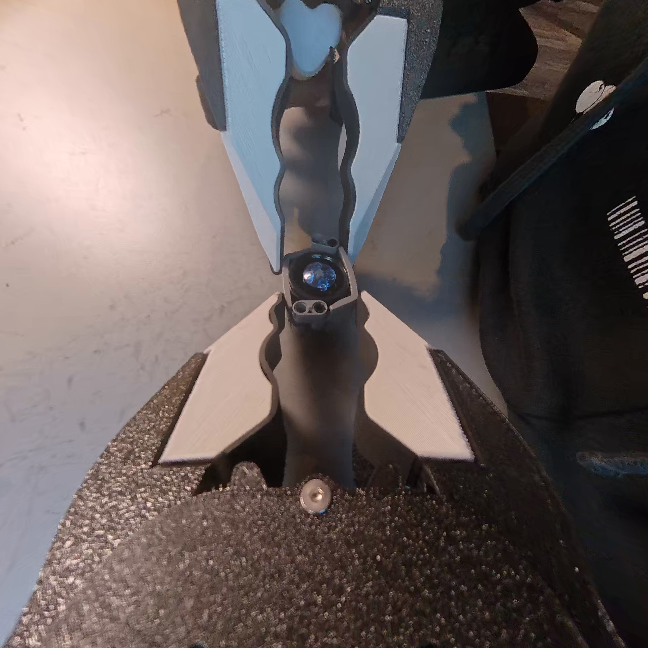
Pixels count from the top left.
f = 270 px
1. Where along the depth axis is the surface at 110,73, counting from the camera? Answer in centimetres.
Estimated at 19.1 centimetres.
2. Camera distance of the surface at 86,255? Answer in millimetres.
155 millimetres or so.
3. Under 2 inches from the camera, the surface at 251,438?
no
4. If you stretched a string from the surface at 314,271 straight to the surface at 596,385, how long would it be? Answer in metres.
Estimated: 0.130 metres.
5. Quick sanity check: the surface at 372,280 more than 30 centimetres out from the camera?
no
